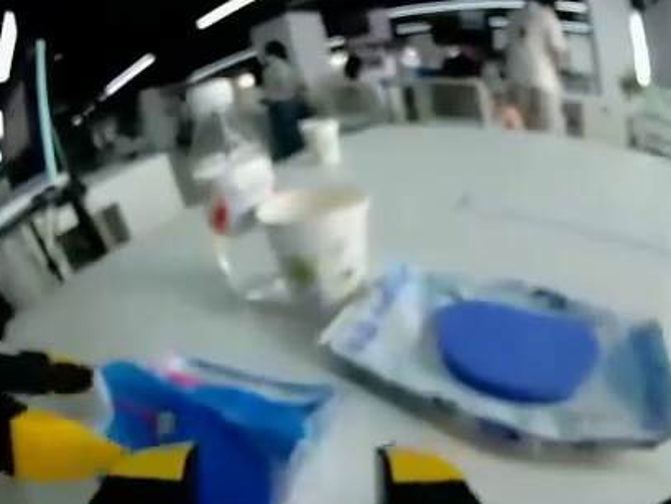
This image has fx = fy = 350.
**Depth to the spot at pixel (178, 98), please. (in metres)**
Depth: 4.575 m.

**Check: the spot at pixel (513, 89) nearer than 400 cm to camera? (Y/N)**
Y.

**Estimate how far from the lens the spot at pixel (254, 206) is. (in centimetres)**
Somewhere near 24.7 cm.

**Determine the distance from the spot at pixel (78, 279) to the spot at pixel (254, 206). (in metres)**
About 0.360 m.

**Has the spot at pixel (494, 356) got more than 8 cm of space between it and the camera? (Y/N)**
Y.

